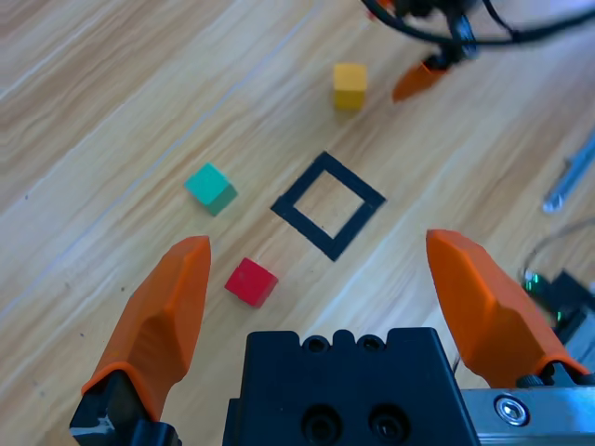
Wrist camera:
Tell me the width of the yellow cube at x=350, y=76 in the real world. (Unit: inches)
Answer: 1.6 inches
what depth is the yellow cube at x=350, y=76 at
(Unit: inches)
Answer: 17.6 inches
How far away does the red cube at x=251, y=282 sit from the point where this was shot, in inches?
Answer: 15.2 inches
